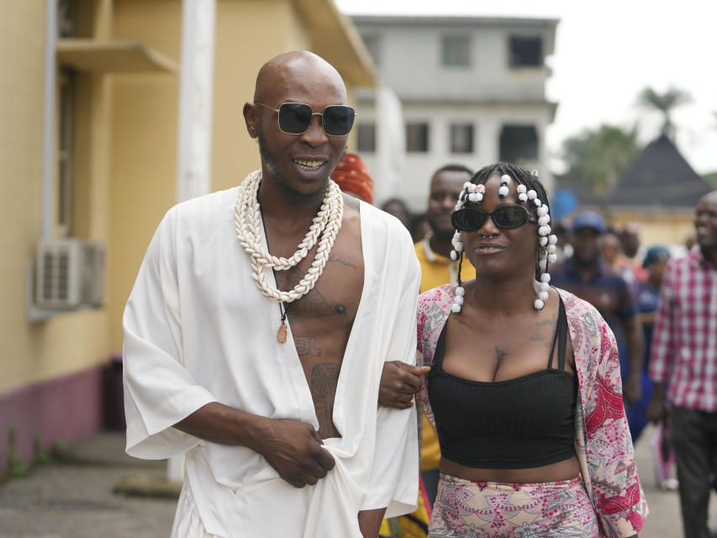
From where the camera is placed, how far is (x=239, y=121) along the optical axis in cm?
962

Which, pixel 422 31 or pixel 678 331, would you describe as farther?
pixel 422 31

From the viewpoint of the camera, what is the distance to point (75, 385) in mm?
8674

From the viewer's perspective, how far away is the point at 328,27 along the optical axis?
11.3 metres

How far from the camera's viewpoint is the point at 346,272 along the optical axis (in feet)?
9.82

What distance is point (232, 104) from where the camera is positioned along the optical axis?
960cm

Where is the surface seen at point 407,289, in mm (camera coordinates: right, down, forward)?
(156, 66, 3084)

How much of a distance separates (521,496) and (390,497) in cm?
42

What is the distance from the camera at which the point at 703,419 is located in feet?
19.7

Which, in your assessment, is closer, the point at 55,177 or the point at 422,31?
the point at 55,177

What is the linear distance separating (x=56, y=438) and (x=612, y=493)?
6.21 meters

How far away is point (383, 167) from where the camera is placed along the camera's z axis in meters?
15.5

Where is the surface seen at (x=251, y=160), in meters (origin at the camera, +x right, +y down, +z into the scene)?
(-1.06, -1.08, 9.56)

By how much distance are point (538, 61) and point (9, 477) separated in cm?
3367

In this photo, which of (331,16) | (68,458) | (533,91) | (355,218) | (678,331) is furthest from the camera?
(533,91)

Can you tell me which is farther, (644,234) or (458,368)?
(644,234)

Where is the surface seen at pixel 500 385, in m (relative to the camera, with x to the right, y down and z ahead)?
(0.45, 0.37, 3.07)

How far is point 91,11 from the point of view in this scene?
8956 millimetres

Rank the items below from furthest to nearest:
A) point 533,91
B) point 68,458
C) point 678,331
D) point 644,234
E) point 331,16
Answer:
1. point 644,234
2. point 533,91
3. point 331,16
4. point 68,458
5. point 678,331

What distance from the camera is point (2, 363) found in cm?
727

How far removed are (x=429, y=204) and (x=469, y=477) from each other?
2407 millimetres

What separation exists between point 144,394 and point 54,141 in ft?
19.5

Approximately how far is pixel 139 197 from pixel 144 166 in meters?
0.30
